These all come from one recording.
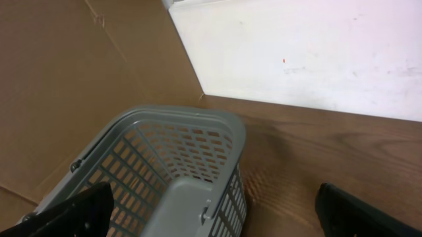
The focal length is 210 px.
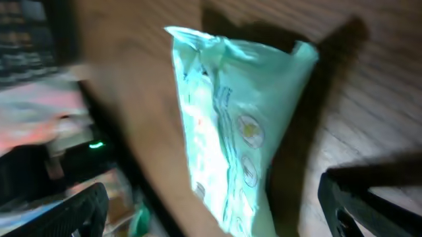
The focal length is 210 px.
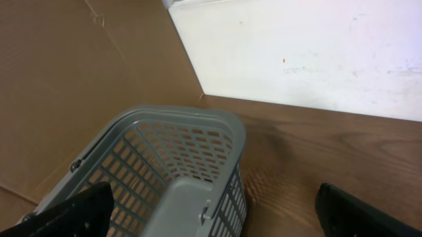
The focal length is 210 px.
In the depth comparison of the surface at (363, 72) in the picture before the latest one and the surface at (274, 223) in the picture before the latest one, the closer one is the surface at (363, 72) in the picture before the latest one.
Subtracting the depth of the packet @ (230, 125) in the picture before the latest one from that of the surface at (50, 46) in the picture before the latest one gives 256 mm.
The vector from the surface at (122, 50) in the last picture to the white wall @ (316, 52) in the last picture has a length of 515 mm.
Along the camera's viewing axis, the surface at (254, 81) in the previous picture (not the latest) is 85 mm out.
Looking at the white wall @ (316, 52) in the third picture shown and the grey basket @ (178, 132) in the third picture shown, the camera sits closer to the grey basket.
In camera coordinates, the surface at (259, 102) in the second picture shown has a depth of 85 mm.
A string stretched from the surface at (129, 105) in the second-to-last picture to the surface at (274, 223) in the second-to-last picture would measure 221 mm.
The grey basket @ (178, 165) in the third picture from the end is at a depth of 556 mm.
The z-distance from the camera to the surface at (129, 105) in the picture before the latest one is 277 mm.
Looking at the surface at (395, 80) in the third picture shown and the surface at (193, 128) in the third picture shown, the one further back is the surface at (395, 80) in the third picture shown.
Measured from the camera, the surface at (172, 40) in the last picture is 719 mm away.
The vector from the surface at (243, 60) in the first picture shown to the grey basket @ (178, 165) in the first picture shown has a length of 374 mm.
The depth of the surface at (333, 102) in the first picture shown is 622 mm.
